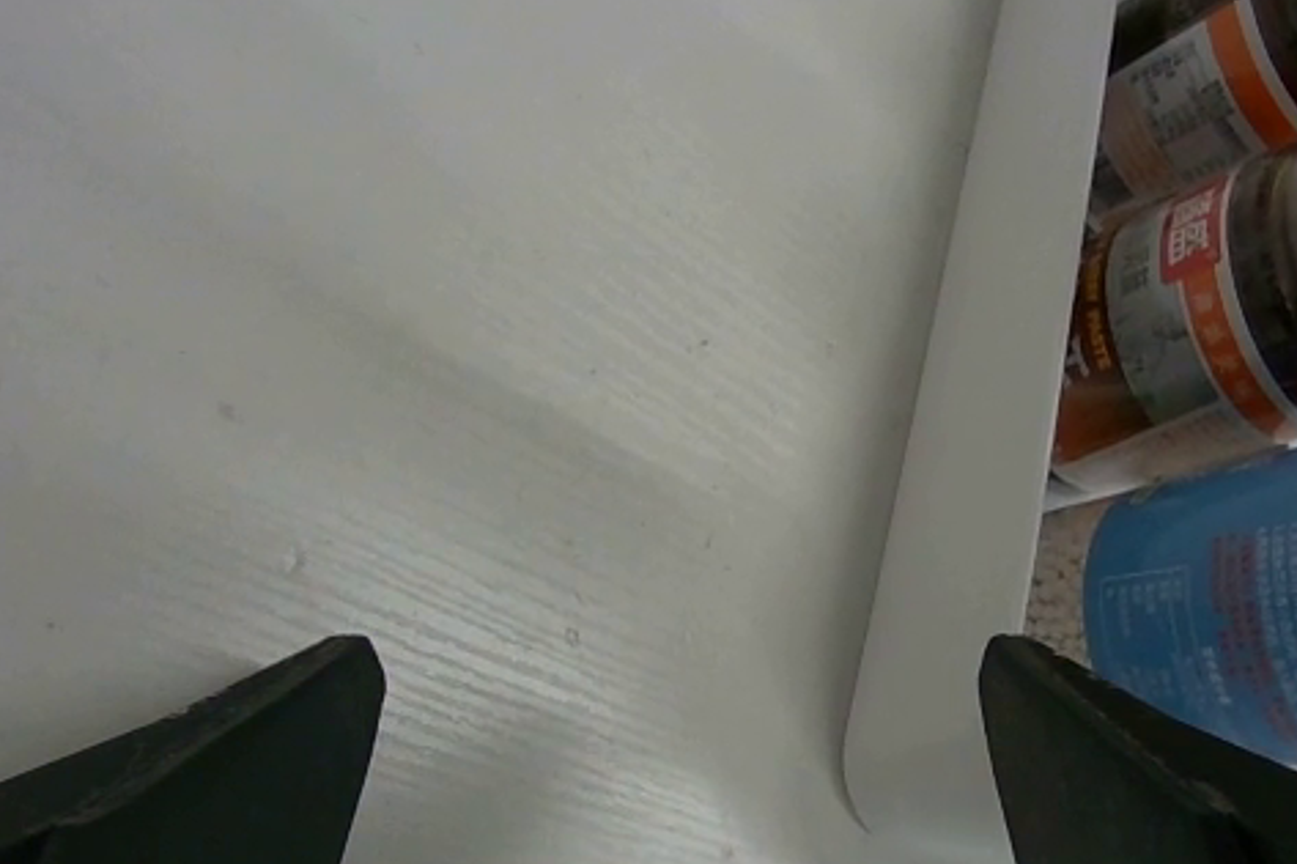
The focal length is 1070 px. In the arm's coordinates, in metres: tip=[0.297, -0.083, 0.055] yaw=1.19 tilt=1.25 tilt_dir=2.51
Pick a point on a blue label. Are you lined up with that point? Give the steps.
Blue label: at (1218, 615)
Going straight down, the gripper lands at: (532, 696)
Error right in the picture ≈ 0.095 m
Error up in the picture ≈ 0.013 m
Picture right, in the arm's axes = (cos(yaw), sin(yaw)) = (cos(1.19), sin(1.19)) = (0.372, 0.928)
Picture up, in the arm's axes = (-sin(yaw), cos(yaw)) = (-0.928, 0.372)
Move = error right × picture right + error up × picture up = 0.095 × (0.372, 0.928) + 0.013 × (-0.928, 0.372) = (0.023, 0.093) m
Goal = tip + move = (0.297, -0.083) + (0.023, 0.093) = (0.320, 0.010) m
Length of the move = √(0.023² + 0.093²) = 0.096 m
Lined up (within 0.02 m)? 0.096 ≥ 0.02, so no
